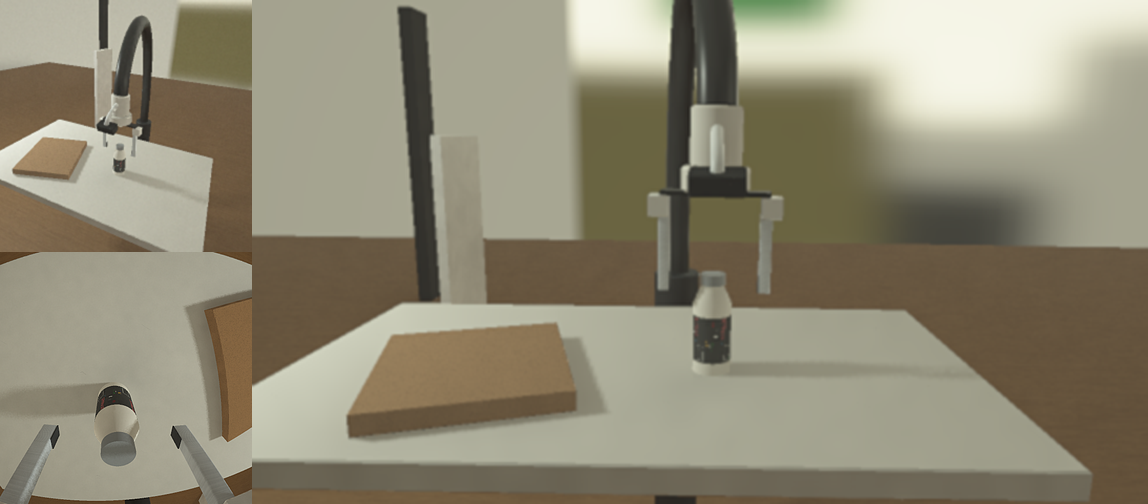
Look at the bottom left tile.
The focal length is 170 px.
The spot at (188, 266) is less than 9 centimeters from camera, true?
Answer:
no
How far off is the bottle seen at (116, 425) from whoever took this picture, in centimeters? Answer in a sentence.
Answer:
The estimated depth of the bottle seen at (116, 425) from the camera is 14.5 centimeters.
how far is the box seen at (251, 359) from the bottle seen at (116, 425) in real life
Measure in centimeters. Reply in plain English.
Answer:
Straight-line distance, the bottle seen at (116, 425) to the box seen at (251, 359): 24.7 centimeters.
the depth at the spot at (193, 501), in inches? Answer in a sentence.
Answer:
Seen from the camera, the spot at (193, 501) lies at a depth of 53.7 inches.
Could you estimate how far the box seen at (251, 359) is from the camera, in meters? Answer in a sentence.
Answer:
Along the camera's viewing axis, the box seen at (251, 359) is 0.227 meters out.
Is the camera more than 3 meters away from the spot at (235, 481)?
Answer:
no
